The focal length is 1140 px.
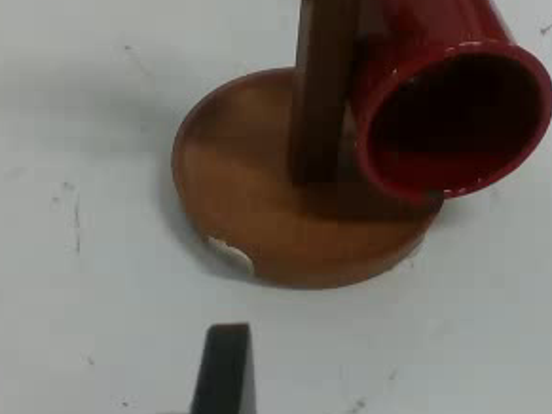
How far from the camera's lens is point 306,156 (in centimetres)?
59.4

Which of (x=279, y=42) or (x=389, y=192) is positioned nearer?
(x=389, y=192)

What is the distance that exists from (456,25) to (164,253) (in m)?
0.192

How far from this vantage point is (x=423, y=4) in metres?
0.536

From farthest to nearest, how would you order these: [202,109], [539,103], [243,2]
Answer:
1. [243,2]
2. [202,109]
3. [539,103]

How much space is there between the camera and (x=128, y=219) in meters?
0.611

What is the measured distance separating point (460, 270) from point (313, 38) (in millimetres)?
153

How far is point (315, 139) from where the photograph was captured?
1.914ft

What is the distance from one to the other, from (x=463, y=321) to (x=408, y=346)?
3.3 cm

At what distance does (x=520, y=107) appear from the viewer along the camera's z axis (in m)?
0.569

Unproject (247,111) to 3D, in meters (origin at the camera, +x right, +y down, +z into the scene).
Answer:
(-0.016, -0.054, 0.639)

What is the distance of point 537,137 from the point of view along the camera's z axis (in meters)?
0.562

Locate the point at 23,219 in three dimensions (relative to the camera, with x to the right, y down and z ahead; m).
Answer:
(-0.132, 0.007, 0.607)

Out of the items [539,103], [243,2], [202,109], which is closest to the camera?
[539,103]

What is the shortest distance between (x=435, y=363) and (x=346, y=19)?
0.174 metres

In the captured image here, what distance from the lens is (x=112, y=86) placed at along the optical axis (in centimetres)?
67.3

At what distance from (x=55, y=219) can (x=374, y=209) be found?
168 mm

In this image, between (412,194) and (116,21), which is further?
(116,21)

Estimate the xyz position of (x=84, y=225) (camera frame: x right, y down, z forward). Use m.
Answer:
(-0.101, 0.010, 0.607)

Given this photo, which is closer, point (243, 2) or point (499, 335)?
point (499, 335)

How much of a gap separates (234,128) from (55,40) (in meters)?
0.138

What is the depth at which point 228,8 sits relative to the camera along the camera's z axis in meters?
0.722

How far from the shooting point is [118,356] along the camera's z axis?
557 millimetres
